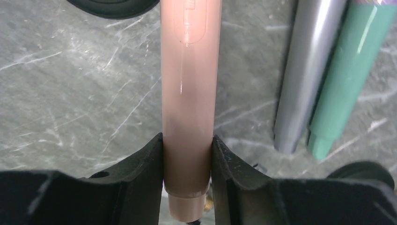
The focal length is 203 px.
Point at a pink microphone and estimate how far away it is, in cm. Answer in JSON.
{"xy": [188, 89], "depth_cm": 10.4}
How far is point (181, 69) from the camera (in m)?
0.101
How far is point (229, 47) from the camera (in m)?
0.198
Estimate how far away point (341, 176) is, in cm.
27.8
